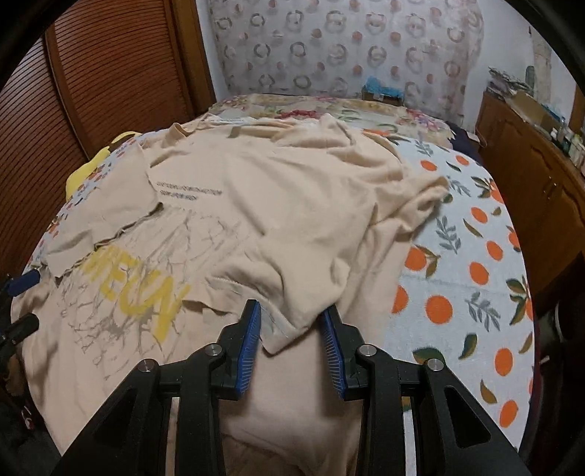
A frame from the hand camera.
Relative to the spot at pixel (413, 177), how far back does the spot at pixel (190, 114) sit, in centimeters? Tell me briefly.
The spot at pixel (190, 114) sits 94.4 cm further back.
Relative to the spot at pixel (218, 177), how far back does the spot at pixel (116, 145) sit, in centimeters? Tell me briefly.
The spot at pixel (116, 145) sits 25.8 cm further back.
Relative to the spot at pixel (478, 219), how far back does the spot at pixel (123, 228) sit, in centimeters? Tell me briefly.
The spot at pixel (123, 228) sits 2.9 cm further back.
i need the depth for the spot at pixel (210, 70)
Give it in centimeters. Tell me briefly.
I'd say 165.7 cm.
